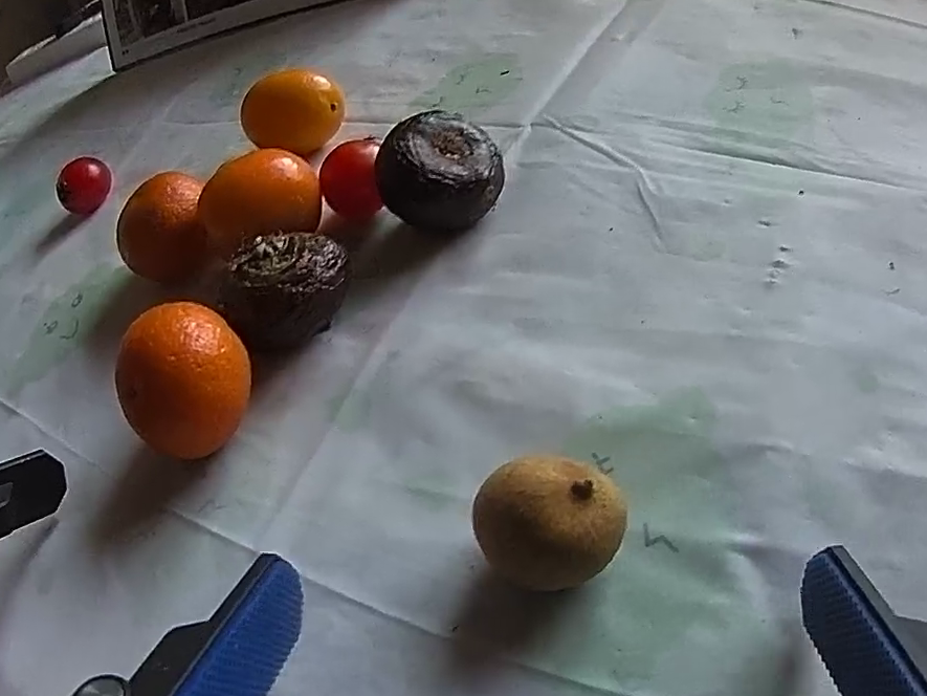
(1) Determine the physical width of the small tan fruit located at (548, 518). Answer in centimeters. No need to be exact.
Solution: 3
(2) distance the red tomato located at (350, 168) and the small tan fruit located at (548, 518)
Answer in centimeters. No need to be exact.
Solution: 14
